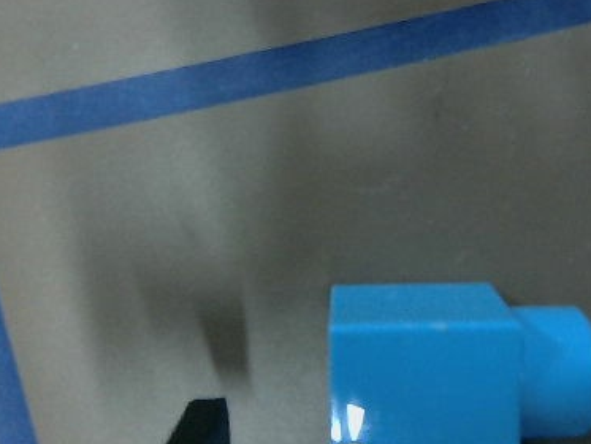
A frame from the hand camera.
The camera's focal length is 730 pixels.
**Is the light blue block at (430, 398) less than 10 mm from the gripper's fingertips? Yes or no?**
no

